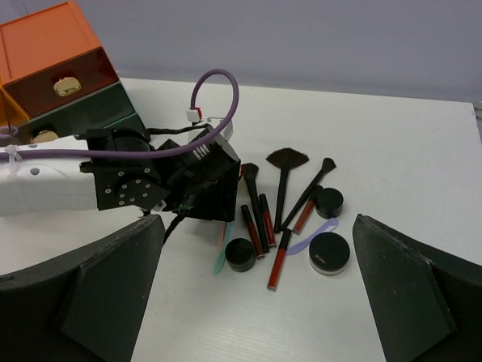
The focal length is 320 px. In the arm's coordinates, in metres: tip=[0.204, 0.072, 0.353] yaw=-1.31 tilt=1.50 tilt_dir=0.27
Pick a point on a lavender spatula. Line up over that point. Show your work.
Lavender spatula: at (311, 236)
Where the gripper would land: (286, 348)
Error right in the image ≈ 0.050 m
Error up in the image ≈ 0.165 m
Image right, in the arm's axes = (cos(yaw), sin(yaw)) = (cos(-1.31), sin(-1.31)) = (0.258, -0.966)
Image up, in the arm's axes = (-sin(yaw), cos(yaw)) = (0.966, 0.258)
Move = error right * image right + error up * image up = 0.050 * (0.258, -0.966) + 0.165 * (0.966, 0.258) = (0.172, -0.006) m
Target = tip + move = (0.204, 0.072) + (0.172, -0.006) = (0.376, 0.066) m
Distance to move = sqrt(0.172^2 + (-0.006)^2) = 0.172 m
Already lined up (within 0.02 m)? 0.172 >= 0.02, so no
